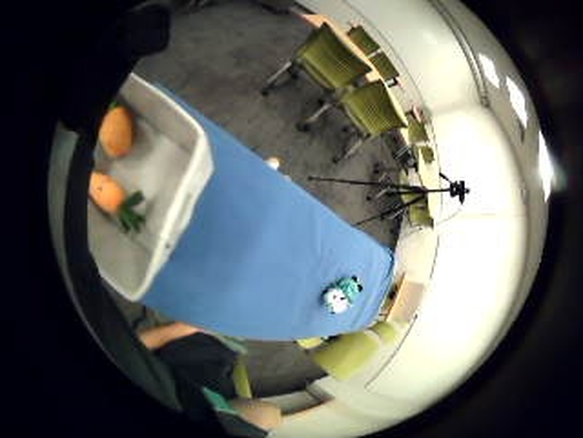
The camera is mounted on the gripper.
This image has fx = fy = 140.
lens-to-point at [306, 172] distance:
43.0 inches.
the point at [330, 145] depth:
47.9 inches.
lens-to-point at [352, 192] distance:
51.6 inches.
